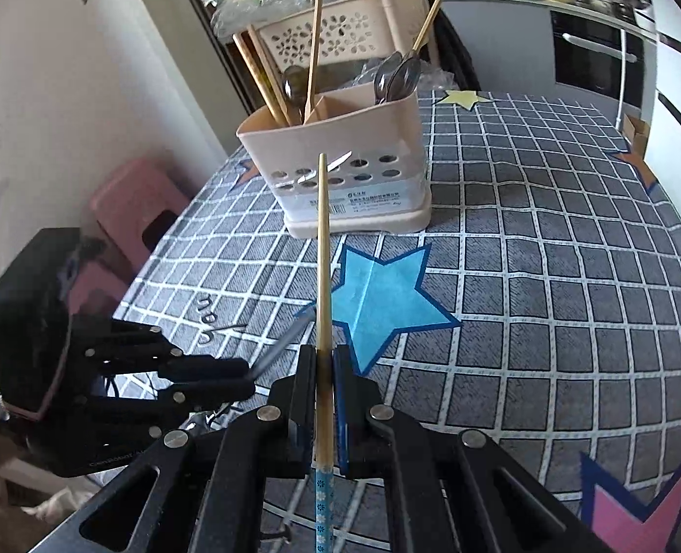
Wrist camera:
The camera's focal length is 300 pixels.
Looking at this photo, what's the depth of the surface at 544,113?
0.371 metres.
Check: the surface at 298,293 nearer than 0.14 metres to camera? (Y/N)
N.
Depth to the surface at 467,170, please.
0.316 metres.
